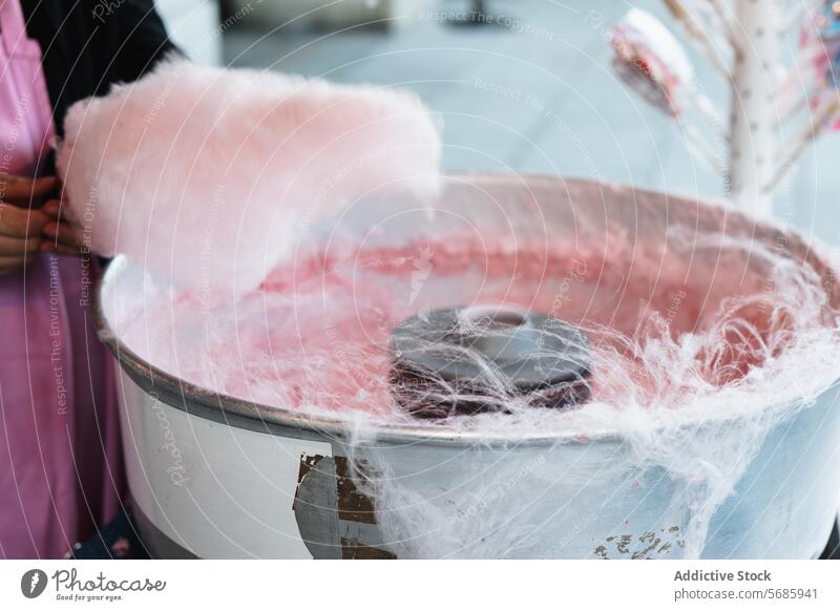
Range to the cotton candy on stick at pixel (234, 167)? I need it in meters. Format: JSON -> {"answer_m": 1.026}
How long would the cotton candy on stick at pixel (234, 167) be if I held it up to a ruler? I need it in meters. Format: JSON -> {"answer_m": 0.340}
